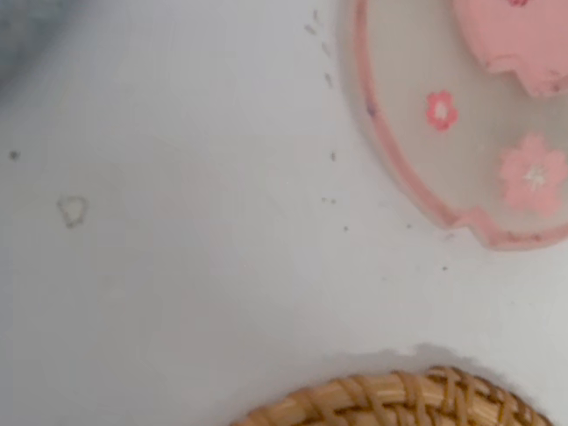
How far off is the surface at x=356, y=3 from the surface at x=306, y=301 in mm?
49

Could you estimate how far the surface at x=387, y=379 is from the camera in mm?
101

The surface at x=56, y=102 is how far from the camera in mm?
98

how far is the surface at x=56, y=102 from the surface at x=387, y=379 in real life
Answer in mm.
68

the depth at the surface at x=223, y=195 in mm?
102

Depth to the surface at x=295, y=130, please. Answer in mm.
104

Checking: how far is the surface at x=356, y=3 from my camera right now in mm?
106

